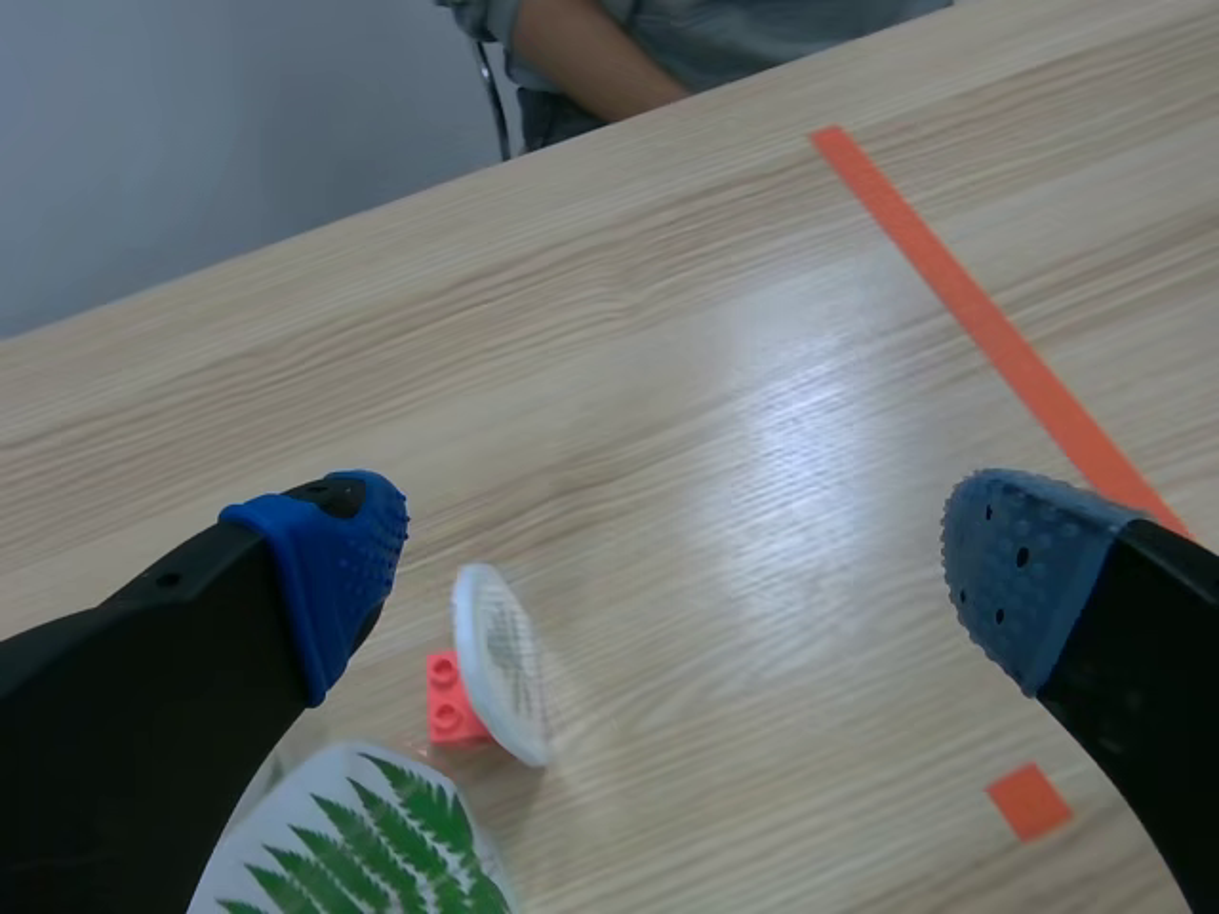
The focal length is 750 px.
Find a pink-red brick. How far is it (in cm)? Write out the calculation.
Location: (446, 697)
Opposite edges: (426, 660), (463, 746)
Size in the image = √((463 − 426)² + (746 − 660)²) = 94 px
Physical size ≈ 3.3 cm
Depth = focal length × physical size ÷ size in the image = 750 × 3.3 ÷ 94 = 26.3 cm
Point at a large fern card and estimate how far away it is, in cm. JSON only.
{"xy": [362, 842], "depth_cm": 24.6}
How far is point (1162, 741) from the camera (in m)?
0.07
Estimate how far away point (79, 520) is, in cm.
34.4
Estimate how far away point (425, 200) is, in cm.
42.3
